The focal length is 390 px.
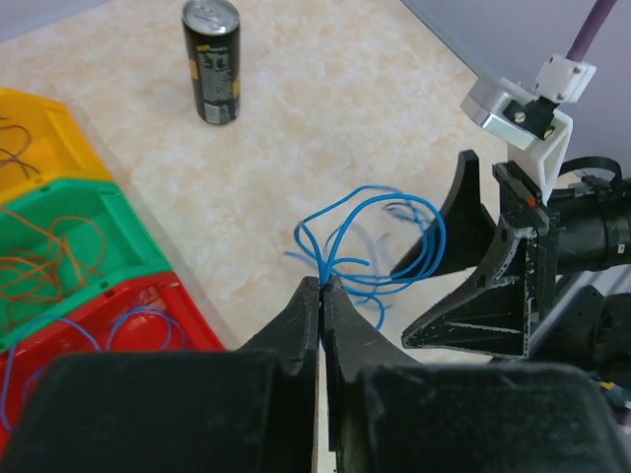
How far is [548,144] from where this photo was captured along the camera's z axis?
21.0cm

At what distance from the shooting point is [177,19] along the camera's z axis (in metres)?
0.552

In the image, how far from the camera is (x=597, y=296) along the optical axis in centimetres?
51.4

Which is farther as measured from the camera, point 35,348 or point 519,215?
point 35,348

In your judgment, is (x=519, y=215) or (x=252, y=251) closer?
(x=519, y=215)

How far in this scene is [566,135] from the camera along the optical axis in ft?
0.680

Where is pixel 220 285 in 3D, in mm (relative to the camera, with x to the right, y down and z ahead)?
(-114, 55, 439)

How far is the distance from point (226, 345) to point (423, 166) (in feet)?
1.165

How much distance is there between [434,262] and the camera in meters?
0.322

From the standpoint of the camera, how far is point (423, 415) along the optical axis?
31 millimetres

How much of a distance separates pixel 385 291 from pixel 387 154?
196 millimetres

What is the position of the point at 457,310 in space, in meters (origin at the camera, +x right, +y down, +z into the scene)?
(0.088, 0.047, 0.246)

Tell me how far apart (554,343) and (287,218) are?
0.364 metres

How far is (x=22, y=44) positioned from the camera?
1.611ft

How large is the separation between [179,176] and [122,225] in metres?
0.103

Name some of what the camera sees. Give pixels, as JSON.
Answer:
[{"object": "thin blue cable", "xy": [380, 212]}]

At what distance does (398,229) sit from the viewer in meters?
0.506
